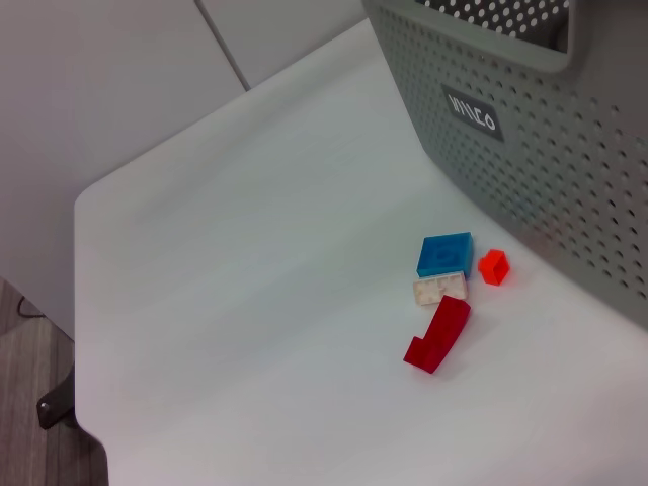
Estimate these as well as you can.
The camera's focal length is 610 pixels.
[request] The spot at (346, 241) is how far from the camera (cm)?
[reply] Approximately 46.3 cm.
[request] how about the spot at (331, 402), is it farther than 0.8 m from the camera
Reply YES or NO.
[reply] NO.
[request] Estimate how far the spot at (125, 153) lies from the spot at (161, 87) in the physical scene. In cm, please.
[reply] Approximately 8.9 cm.
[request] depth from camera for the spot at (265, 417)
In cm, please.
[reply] Approximately 37.8 cm.
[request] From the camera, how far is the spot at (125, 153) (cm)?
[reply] Approximately 72.2 cm.
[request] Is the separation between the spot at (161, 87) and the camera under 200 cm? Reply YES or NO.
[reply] YES.
